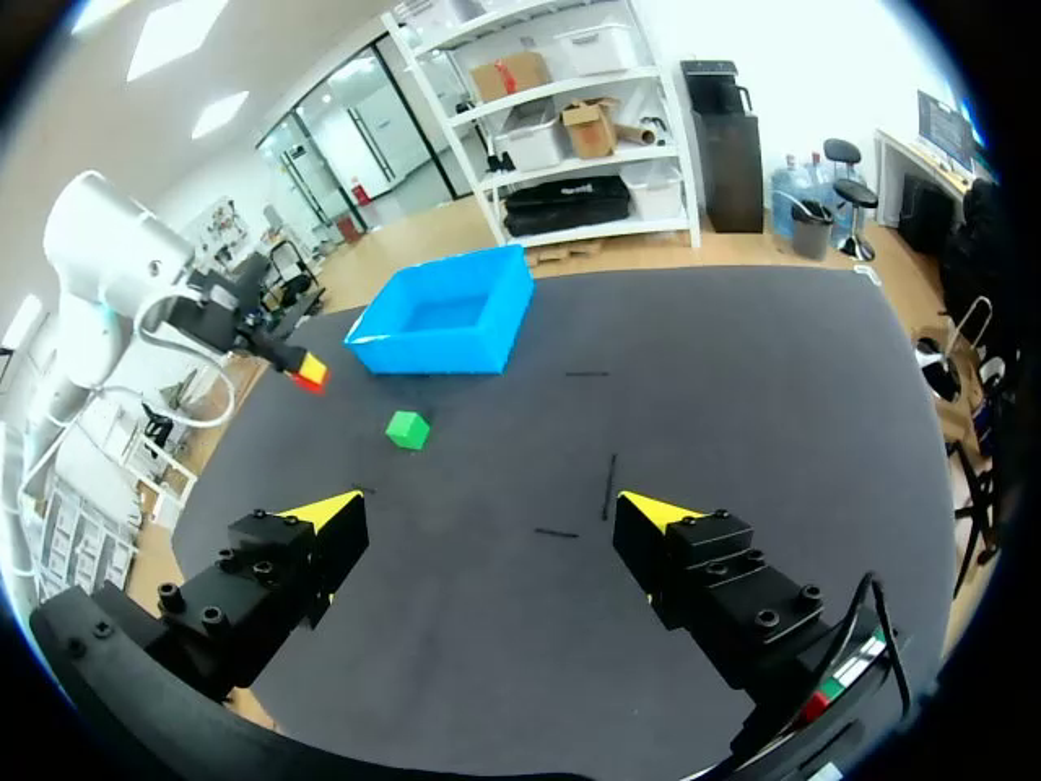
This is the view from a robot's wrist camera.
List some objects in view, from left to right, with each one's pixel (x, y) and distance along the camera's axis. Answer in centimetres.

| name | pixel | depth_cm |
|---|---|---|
| black office chair | [285, 256] | 350.3 |
| green cube | [409, 430] | 35.1 |
| blue plastic bin | [461, 314] | 50.3 |
| black bag | [547, 207] | 174.6 |
| cardboard box | [592, 132] | 120.6 |
| white metal shelf | [627, 153] | 126.0 |
| white metal shelf | [631, 225] | 158.9 |
| black cabinet | [729, 143] | 109.9 |

